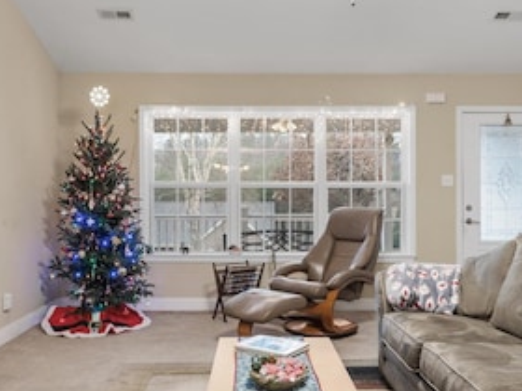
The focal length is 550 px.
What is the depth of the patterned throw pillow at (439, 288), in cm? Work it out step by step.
Endpoints: (438, 263), (438, 313)
Actual span ≈ 29.3 cm
Span in pixels = 313 - 263 = 50 px
Distance from the camera = focal length · actual span / span in pixels = 550 · 29.3 / 50 = 322.3 cm
